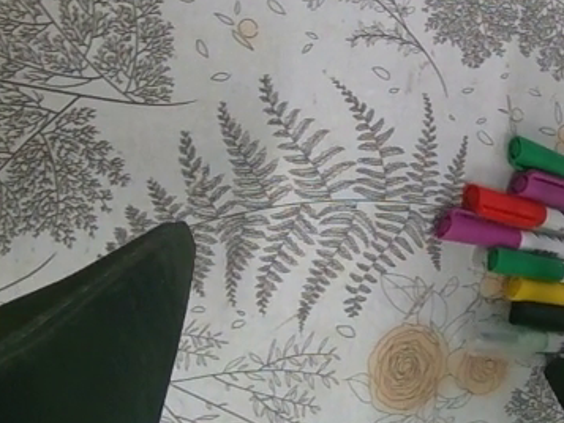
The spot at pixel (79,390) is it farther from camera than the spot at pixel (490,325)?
no
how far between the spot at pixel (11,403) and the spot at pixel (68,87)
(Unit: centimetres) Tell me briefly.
About 17.4cm.
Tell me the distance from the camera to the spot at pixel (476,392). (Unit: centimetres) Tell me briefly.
It's about 31.4cm away.
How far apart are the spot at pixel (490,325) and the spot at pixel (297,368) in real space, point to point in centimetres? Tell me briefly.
It comes to 9.5cm.
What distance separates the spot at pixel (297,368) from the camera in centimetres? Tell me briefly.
It's 28.4cm away.
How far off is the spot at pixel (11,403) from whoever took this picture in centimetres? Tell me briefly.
The spot at pixel (11,403) sits about 8.8cm away.
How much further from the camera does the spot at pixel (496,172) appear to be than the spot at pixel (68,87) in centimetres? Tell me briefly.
5.9cm more distance.
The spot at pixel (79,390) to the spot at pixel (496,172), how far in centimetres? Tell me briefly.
approx 24.0cm
